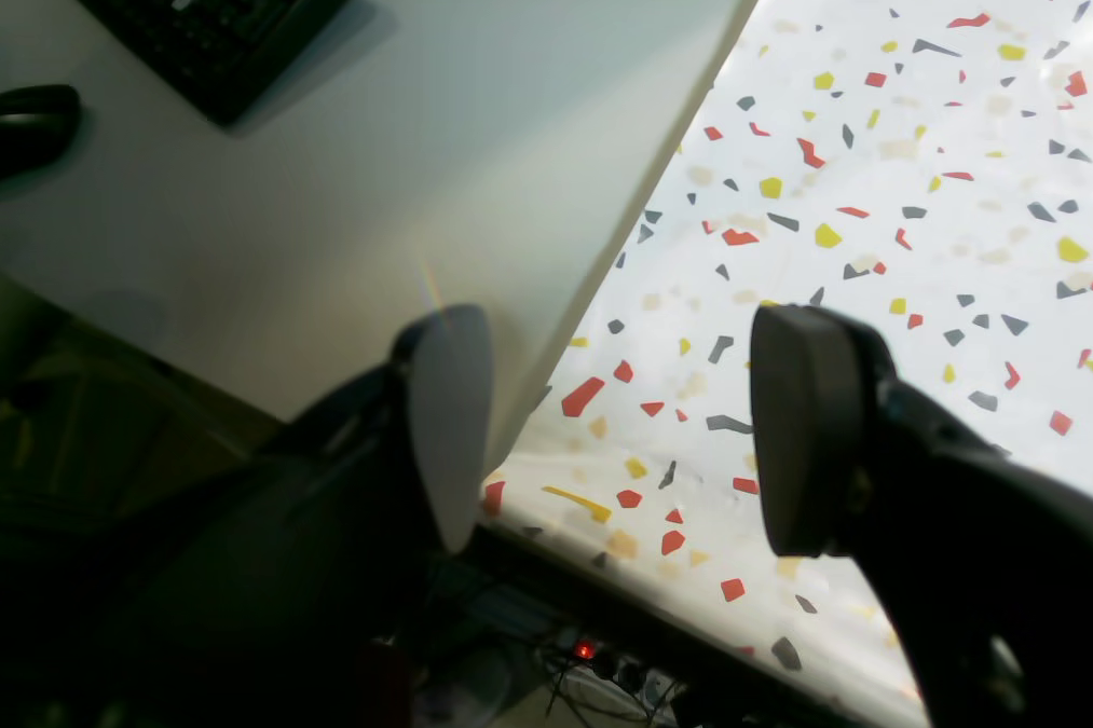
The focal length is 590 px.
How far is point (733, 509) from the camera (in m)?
0.233
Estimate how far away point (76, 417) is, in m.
1.237
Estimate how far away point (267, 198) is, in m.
0.341
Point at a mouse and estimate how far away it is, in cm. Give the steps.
Position in the image: (12, 129)
Edges: (1, 94), (27, 172)
Apparent span = √((27 - 1)² + (172 - 94)²) = 82 px
True span ≈ 5.3 cm
Distance = focal length · true span / apparent span = 590 · 5.3 / 82 = 38.1 cm
